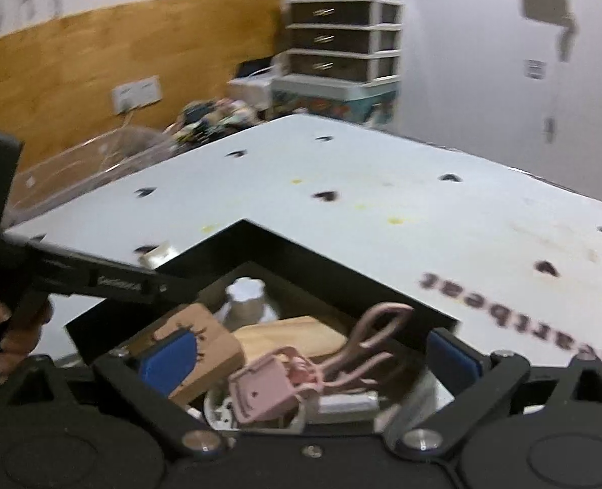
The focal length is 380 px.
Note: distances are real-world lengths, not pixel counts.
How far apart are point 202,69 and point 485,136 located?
3.320ft

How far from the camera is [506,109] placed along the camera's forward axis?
1002 millimetres

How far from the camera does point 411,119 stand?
1.250m

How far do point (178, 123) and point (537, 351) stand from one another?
3.847 feet

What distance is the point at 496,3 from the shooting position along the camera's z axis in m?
0.848

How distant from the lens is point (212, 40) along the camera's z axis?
3.930ft

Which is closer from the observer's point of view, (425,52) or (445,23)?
(445,23)

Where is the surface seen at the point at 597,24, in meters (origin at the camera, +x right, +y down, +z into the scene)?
(0.820, -0.614, 0.660)

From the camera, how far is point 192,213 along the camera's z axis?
46.9 cm

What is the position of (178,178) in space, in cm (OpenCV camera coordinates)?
(-19.3, -10.2, 56.1)

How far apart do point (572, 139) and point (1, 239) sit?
125.7 centimetres

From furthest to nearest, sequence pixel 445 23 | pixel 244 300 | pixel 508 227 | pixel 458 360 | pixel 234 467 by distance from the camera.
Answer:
pixel 445 23 → pixel 508 227 → pixel 244 300 → pixel 458 360 → pixel 234 467

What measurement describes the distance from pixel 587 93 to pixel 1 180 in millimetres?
1240

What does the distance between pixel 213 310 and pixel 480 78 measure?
3.656ft

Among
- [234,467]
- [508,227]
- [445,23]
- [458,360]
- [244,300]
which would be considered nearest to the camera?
[234,467]

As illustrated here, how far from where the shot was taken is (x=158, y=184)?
544 millimetres

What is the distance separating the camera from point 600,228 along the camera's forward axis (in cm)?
40.5

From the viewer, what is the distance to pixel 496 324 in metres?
0.296

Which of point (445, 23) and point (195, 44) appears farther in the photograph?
point (195, 44)

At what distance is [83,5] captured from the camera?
2.638 feet

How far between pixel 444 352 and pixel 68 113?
3.893 ft

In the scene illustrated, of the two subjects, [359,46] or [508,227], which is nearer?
[508,227]

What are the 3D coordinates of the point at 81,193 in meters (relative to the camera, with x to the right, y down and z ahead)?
(-0.388, -0.088, 0.577)
